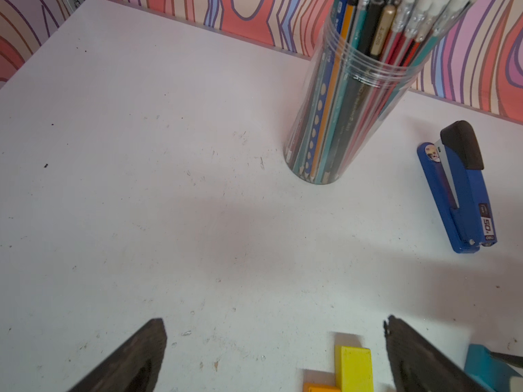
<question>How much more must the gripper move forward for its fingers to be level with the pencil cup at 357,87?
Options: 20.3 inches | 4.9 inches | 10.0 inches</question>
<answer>4.9 inches</answer>
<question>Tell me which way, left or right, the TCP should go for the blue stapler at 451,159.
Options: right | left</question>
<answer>right</answer>
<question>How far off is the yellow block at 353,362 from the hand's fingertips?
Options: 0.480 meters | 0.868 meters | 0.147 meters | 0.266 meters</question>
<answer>0.147 meters</answer>
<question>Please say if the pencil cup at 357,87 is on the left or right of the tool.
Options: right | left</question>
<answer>right</answer>
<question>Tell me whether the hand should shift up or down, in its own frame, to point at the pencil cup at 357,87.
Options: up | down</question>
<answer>up</answer>
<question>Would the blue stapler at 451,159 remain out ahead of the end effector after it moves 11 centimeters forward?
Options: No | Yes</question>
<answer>Yes</answer>
